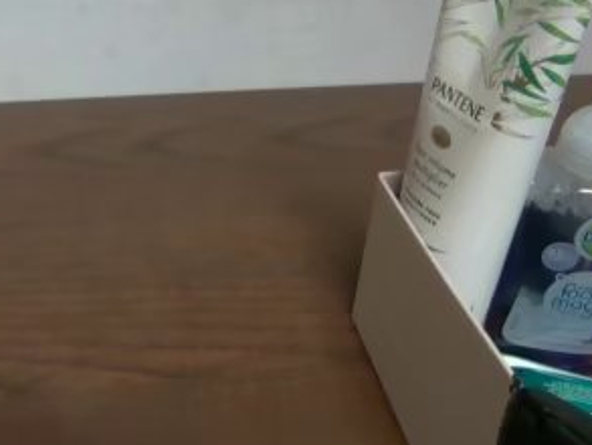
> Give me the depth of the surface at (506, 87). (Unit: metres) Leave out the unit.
0.248
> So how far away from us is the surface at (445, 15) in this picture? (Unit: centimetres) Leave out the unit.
26.5
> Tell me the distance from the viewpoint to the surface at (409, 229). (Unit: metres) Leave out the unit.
0.283
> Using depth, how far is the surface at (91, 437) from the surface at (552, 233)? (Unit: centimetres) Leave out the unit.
22.2
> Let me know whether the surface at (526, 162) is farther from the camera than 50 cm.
No.
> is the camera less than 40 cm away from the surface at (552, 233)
Yes.
